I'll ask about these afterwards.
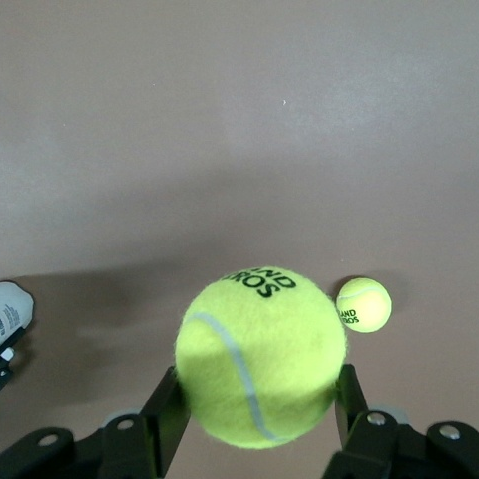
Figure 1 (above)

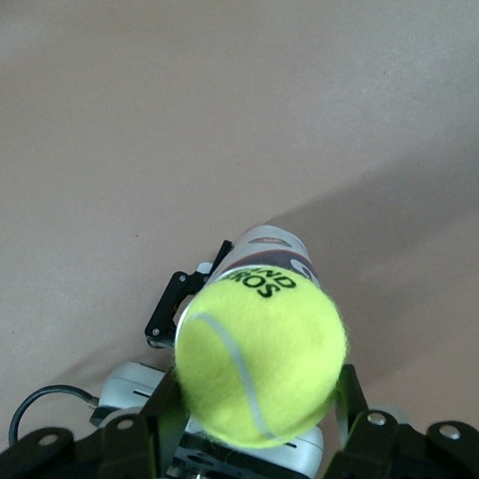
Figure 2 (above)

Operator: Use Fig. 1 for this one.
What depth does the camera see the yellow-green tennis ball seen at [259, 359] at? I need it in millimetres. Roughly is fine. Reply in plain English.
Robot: Roughly 126 mm.
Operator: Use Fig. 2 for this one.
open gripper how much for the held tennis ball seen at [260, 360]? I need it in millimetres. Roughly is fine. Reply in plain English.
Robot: 61 mm or so.
